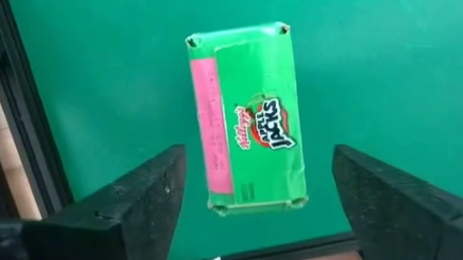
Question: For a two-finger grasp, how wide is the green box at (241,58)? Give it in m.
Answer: 0.042

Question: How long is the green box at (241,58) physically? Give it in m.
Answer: 0.078

